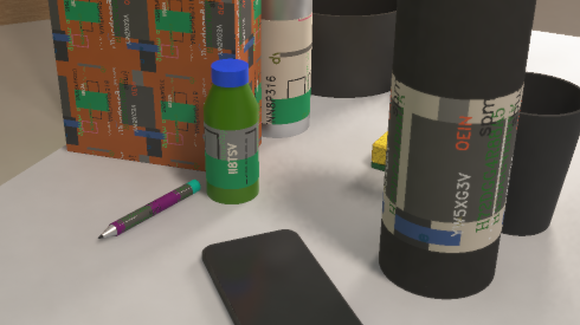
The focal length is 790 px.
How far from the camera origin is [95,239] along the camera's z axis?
62.3cm

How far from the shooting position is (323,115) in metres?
0.830

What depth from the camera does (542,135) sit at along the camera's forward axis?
57.4cm

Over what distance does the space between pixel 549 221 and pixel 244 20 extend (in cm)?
30.4

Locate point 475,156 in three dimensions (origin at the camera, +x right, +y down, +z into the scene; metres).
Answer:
(0.120, -0.004, 0.504)

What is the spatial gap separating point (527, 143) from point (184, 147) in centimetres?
30.3

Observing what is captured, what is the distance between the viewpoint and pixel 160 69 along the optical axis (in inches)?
26.86

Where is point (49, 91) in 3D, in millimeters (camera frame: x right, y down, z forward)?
(-849, -252, 2815)

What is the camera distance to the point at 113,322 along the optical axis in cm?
53.7

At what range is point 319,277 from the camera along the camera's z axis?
0.568m

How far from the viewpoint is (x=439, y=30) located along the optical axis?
47.0cm

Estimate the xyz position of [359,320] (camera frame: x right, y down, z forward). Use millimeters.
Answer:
(46, 105, 526)

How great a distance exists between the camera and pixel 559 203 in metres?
0.675

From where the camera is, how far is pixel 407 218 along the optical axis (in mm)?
541

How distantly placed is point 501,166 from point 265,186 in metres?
0.242
